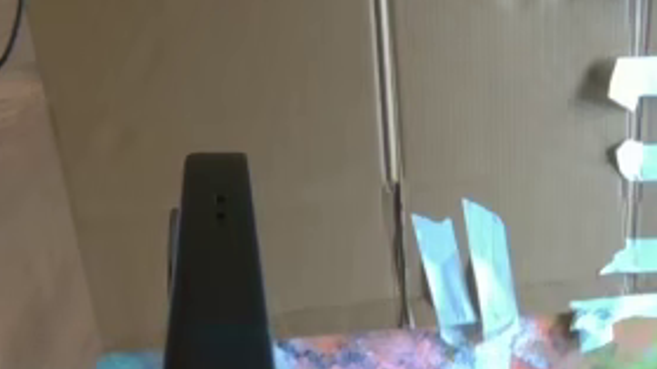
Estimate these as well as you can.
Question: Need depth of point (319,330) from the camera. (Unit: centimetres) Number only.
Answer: 109.6

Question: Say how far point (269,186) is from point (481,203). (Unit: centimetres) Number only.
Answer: 28.2

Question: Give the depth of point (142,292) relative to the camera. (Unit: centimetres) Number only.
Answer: 105.9

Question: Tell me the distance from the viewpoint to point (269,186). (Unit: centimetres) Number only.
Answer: 102.2

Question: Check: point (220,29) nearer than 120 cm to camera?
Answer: yes

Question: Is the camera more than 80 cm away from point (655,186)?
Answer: yes

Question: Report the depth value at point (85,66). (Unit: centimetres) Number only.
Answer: 95.5

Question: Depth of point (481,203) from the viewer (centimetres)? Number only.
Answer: 105.0

